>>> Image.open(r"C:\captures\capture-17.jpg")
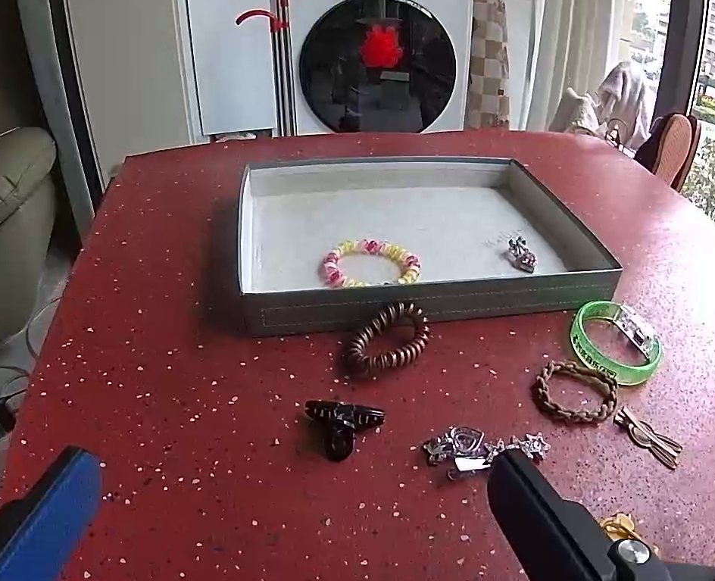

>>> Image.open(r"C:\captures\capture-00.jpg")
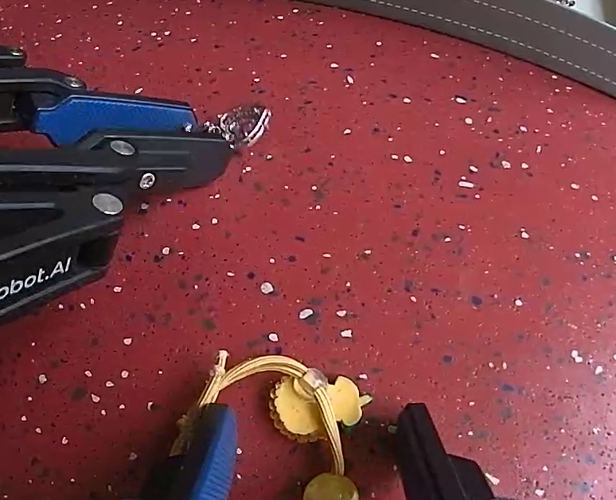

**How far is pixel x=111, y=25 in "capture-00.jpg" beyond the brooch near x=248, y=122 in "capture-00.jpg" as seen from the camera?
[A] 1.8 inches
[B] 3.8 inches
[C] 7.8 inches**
A

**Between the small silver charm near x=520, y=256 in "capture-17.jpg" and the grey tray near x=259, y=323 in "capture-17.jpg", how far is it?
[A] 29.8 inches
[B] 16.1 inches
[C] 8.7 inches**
C

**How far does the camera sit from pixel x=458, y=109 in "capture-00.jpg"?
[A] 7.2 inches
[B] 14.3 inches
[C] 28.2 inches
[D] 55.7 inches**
A

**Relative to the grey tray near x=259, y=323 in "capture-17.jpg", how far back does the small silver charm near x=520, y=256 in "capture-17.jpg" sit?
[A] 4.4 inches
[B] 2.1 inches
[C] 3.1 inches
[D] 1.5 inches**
C

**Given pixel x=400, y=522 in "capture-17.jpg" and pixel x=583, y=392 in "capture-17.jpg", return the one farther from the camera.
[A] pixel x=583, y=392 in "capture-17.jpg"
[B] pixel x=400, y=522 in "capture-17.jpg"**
A

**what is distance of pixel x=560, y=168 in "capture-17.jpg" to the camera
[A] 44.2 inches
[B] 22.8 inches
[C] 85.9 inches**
B

